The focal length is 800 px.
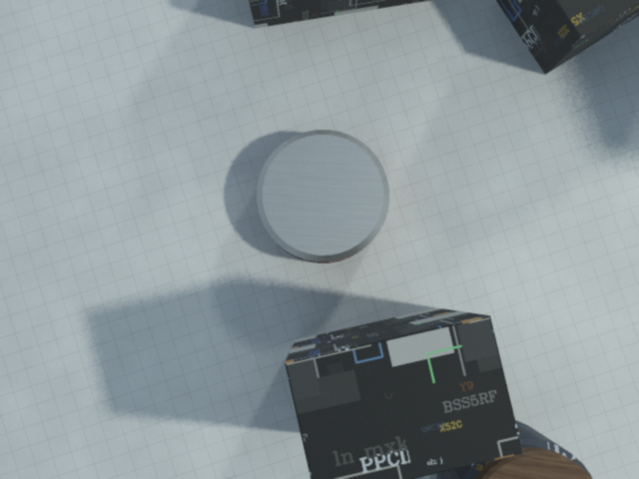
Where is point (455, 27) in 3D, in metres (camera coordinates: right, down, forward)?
(0.093, -0.145, 0.550)

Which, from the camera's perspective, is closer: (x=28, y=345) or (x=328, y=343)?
(x=328, y=343)

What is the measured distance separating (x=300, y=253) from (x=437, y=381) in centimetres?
16.5

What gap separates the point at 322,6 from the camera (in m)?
0.53

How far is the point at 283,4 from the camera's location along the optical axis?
512mm

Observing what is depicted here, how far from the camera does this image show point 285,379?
53.5cm

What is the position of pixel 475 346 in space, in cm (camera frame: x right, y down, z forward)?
(7.2, 4.9, 36.8)

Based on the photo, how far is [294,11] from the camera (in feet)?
1.73

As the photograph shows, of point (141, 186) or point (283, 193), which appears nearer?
point (283, 193)

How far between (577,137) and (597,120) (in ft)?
0.06

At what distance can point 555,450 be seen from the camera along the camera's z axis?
17.65 inches

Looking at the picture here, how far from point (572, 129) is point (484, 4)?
104 millimetres

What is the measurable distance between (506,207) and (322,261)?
0.437ft

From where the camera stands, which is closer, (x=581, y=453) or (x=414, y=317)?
(x=414, y=317)

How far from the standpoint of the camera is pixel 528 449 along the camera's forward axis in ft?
1.44

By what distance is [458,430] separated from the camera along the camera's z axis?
36.5 cm

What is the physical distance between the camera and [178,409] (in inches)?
21.00
